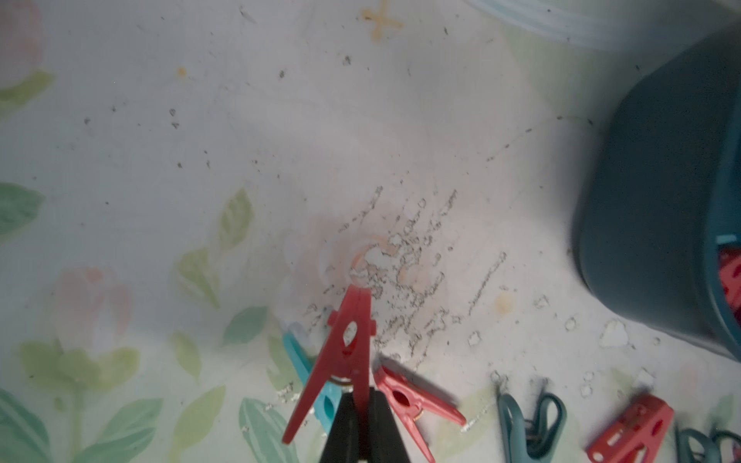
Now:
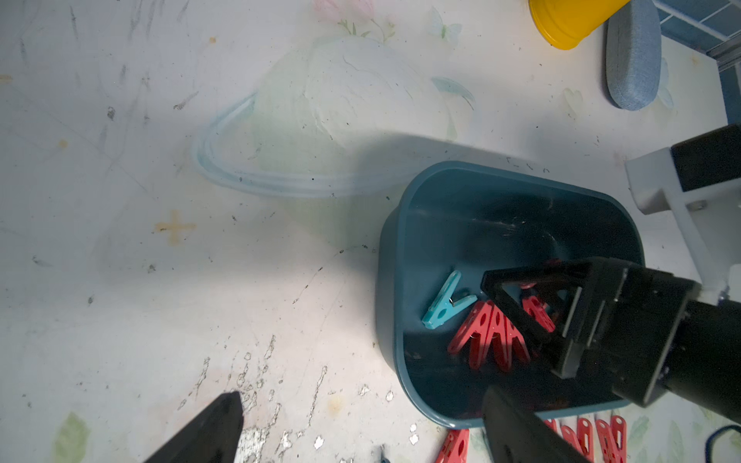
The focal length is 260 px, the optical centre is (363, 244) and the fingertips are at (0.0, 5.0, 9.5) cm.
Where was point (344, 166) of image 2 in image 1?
[592, 6]
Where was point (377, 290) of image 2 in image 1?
[591, 185]
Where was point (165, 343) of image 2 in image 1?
[341, 152]
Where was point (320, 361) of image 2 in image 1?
[499, 244]
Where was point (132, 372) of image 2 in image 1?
[305, 170]
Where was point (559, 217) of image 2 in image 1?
out of view
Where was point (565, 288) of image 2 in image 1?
out of view
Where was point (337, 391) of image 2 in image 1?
[510, 288]
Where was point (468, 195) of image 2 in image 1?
out of view
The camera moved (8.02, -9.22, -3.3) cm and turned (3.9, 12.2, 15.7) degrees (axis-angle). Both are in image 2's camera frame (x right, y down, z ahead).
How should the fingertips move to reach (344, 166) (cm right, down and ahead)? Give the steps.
Match in image 1: (592, 6)
Lens distortion: small
Without the rotation = (592, 6) rotated by (-3.9, -12.2, -15.7) degrees = (445, 25)
Shift in y = 25 − 166 = -141 px
Pixels from centre = 25 − 244 = -219 px
Depth = (focal length × move down − pixels from centre × move ahead) ÷ shift = (260 × (-9.22) − (-219) × (-3.3)) ÷ (-141) = (-2397.2 − 722.7) ÷ (-141) = -3119.9 ÷ (-141) = 22.1 cm
Right of the camera ≈ -1.6 cm
Down from the camera ≈ -6.2 cm
Offset = (right, down, depth) − fingertips = (-1.6, -6.2, 22.1) − (0.0, 5.0, 9.5) = (-1.6, -11.2, 12.6) cm
If I closed now, would that point be between the fingertips? no
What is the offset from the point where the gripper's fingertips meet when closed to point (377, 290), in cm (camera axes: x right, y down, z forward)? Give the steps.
Match in image 1: (591, 185)
Lens distortion: small
Without the rotation = (591, 185) rotated by (-3.9, -12.2, -15.7) degrees = (488, 166)
Shift in y = 166 − 290 = -124 px
Pixels from centre = 166 − 244 = -78 px
Depth = (focal length × move down − pixels from centre × move ahead) ÷ shift = (260 × (-9.22) − (-78) × (-3.3)) ÷ (-124) = (-2397.2 − 257.4) ÷ (-124) = -2654.6 ÷ (-124) = 21.4 cm
Right of the camera ≈ 1.1 cm
Down from the camera ≈ 3.5 cm
Offset = (right, down, depth) − fingertips = (1.1, 3.5, 21.4) − (0.0, 5.0, 9.5) = (1.1, -1.5, 11.9) cm
If I closed now, would that point be between the fingertips? no
